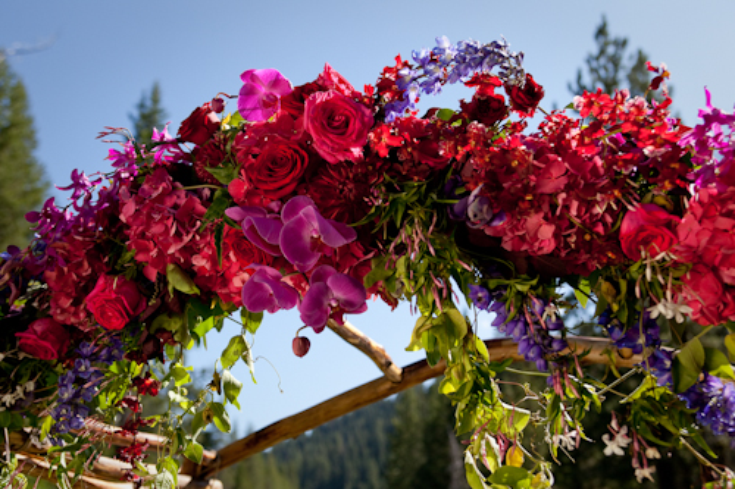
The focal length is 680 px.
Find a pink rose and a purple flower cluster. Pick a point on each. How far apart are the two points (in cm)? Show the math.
Pink rose: pixel (337, 125), depth ≈ 73.8 cm
Purple flower cluster: pixel (303, 254), depth ≈ 74.8 cm
Gap across the image ≈ 14.6 cm
Depth gap = 74.8 - 73.8 = 1.0 cm
Distance = sqrt(gap across the image^2 + depth gap^2) = sqrt(14.6^2 + 1.0^2) = 14.6 cm
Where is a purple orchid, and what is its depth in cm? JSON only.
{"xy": [309, 234], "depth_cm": 74.4}
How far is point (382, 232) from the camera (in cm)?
80.6
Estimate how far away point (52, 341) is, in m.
1.021
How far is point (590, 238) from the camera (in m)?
0.689
